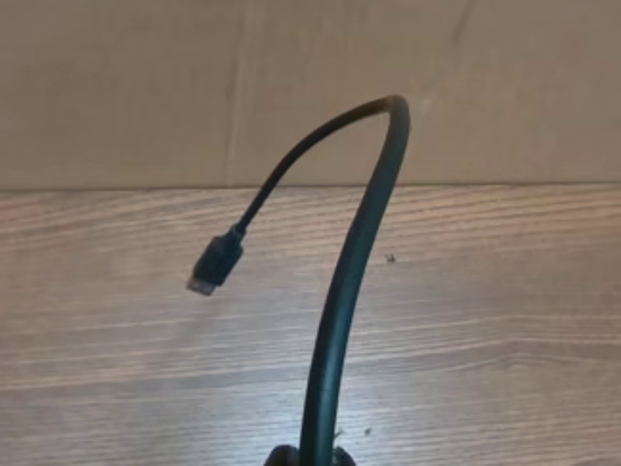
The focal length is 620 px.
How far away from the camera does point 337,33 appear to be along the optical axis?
1.326 ft

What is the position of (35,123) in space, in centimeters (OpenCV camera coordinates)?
(-19.6, -7.8, 44.8)

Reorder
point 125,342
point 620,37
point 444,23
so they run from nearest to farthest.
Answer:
point 444,23, point 620,37, point 125,342

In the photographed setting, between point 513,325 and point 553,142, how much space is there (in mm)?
164

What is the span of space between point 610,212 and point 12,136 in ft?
1.75

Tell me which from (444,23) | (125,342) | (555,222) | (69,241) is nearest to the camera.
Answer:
(444,23)

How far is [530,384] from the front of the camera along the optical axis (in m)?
0.51

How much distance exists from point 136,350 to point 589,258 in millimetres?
411

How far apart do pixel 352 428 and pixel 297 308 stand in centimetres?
10.5

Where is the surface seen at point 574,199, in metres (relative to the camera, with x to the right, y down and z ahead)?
(0.257, -0.032, 0.601)

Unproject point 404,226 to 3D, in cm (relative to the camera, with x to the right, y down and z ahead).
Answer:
(8.4, -0.6, 55.9)

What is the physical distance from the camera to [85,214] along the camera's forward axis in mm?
518

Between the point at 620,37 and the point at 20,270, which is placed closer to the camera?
the point at 620,37

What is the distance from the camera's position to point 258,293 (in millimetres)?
510

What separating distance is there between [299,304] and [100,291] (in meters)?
0.16

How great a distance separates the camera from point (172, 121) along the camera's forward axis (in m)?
0.47

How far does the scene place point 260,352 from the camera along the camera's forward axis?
48.8 cm

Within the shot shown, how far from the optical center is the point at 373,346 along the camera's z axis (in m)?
0.50

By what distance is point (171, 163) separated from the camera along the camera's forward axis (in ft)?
1.68

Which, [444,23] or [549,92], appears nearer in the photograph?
[444,23]

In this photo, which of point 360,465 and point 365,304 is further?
point 365,304

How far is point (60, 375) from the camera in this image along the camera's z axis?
0.46m

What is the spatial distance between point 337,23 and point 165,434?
310mm
